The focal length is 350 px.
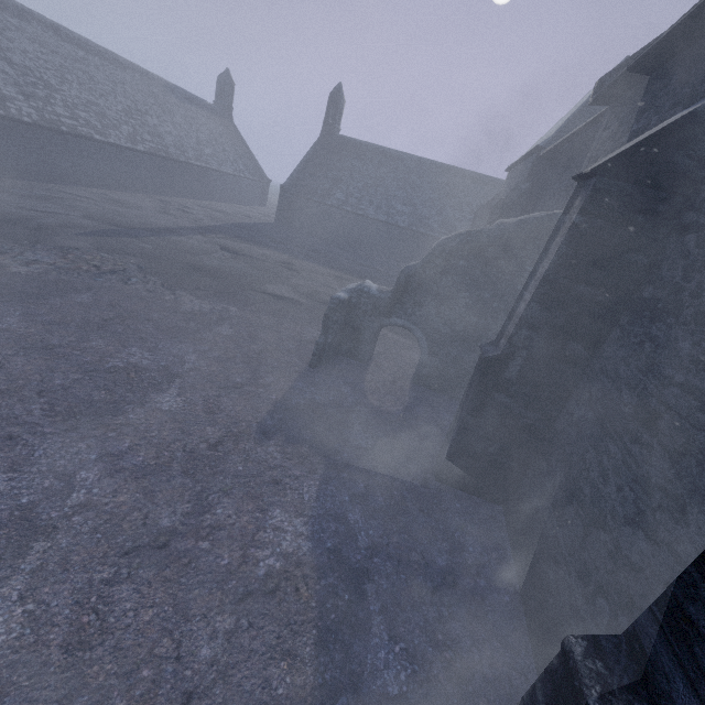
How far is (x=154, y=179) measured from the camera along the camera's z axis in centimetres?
2783

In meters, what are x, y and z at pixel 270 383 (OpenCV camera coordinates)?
(-1.67, 0.64, 7.18)

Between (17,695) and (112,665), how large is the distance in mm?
569

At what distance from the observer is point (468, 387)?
564cm

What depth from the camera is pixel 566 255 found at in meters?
4.30

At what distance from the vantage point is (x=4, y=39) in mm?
19844

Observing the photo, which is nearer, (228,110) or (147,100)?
(147,100)

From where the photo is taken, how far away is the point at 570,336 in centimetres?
461

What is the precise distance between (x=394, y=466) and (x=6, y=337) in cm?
716

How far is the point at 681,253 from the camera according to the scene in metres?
3.63

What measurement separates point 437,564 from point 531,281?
389 cm

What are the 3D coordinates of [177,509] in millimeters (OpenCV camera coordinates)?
(-2051, 1844, 4141)

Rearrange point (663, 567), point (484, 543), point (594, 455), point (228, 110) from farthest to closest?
1. point (228, 110)
2. point (484, 543)
3. point (594, 455)
4. point (663, 567)

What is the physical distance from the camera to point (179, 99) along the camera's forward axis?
111 feet

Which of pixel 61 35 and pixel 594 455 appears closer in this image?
pixel 594 455

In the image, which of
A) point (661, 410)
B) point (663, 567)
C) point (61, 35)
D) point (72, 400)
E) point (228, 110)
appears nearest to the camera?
point (663, 567)

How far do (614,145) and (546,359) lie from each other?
4.61 meters

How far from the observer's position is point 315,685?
3012mm

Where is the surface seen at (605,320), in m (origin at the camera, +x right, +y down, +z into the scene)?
(3.19, -0.41, 4.44)

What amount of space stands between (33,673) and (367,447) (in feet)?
14.6

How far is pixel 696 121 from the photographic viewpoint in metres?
3.60

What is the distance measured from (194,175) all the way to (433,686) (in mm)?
37487
